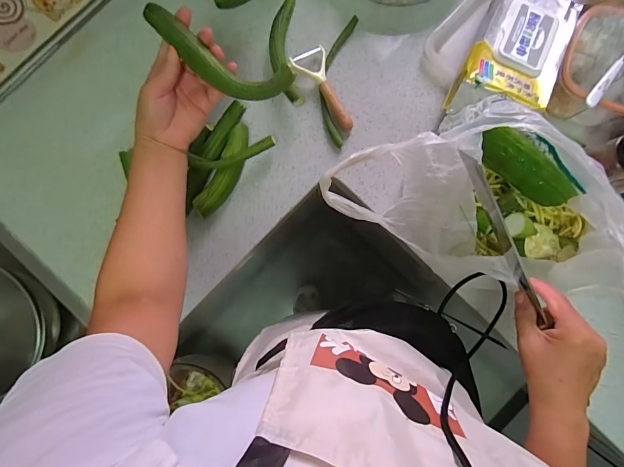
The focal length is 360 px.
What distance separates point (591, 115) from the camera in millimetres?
549

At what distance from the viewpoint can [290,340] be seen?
33.0cm

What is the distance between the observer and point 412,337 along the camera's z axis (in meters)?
0.43

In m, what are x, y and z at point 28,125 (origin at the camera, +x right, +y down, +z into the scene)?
(-0.438, -0.168, 0.577)

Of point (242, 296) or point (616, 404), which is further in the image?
point (242, 296)

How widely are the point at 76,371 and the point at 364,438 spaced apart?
0.619ft

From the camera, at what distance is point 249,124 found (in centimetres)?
58.2

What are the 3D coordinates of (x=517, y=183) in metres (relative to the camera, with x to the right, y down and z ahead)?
(0.273, -0.067, 0.466)

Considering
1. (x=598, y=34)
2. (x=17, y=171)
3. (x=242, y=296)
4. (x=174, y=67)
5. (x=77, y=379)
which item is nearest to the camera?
(x=77, y=379)

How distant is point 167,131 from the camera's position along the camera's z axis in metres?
0.41

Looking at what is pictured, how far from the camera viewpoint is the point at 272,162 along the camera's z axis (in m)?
0.57

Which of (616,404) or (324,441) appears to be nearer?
(324,441)

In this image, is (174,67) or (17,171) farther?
(17,171)

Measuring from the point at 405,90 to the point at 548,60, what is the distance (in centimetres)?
19.7

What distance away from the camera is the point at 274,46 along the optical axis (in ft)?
1.81

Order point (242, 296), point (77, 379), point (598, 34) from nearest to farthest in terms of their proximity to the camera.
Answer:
point (77, 379)
point (598, 34)
point (242, 296)

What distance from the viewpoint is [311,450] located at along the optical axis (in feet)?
0.72

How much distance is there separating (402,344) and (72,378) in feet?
1.02

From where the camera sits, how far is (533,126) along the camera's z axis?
1.167 ft

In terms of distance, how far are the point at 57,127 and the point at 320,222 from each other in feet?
4.55

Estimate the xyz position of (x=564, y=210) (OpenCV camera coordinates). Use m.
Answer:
(0.370, -0.034, 0.509)

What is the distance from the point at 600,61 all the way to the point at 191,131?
58.6 centimetres

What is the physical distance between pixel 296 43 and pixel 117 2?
28.2cm
